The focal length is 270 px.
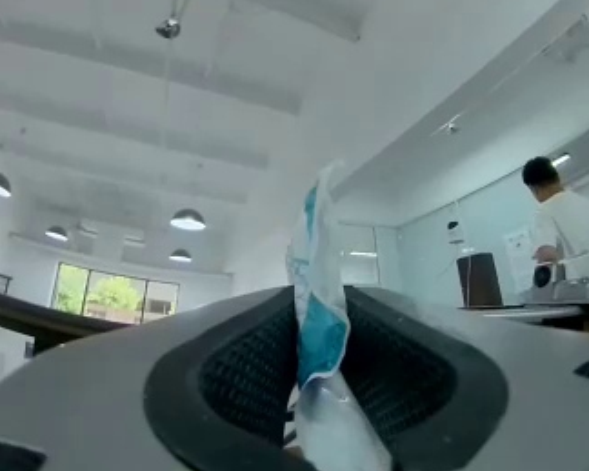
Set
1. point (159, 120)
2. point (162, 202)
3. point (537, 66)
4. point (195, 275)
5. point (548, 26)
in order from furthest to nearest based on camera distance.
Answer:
1. point (195, 275)
2. point (162, 202)
3. point (159, 120)
4. point (537, 66)
5. point (548, 26)

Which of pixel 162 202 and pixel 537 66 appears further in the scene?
pixel 162 202

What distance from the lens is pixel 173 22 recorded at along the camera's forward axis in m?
1.752

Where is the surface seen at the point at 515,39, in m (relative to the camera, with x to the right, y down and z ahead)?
(1.323, -1.084, 1.049)

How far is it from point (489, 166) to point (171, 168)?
19.805 feet

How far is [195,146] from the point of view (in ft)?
16.799

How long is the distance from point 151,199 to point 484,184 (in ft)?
23.577

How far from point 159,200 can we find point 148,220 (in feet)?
4.062

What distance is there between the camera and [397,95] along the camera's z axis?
6.883 feet

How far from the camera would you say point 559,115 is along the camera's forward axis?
7.941 ft

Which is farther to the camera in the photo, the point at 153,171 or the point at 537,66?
the point at 153,171

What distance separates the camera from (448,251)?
4.230 meters

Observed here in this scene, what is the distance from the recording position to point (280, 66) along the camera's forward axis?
3315 mm

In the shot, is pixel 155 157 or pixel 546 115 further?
pixel 155 157

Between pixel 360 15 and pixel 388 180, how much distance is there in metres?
3.329

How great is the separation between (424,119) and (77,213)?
30.040 ft

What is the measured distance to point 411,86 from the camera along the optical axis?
192.2cm

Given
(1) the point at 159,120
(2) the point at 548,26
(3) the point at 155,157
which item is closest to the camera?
(2) the point at 548,26

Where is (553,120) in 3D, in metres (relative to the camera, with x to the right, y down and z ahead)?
(3.401, -1.282, 2.498)

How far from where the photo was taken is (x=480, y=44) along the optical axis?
1.275 m

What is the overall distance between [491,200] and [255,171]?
454.5cm

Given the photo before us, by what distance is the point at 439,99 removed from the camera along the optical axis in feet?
5.471

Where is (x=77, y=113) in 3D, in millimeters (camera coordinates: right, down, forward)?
(-4119, -1992, 4095)
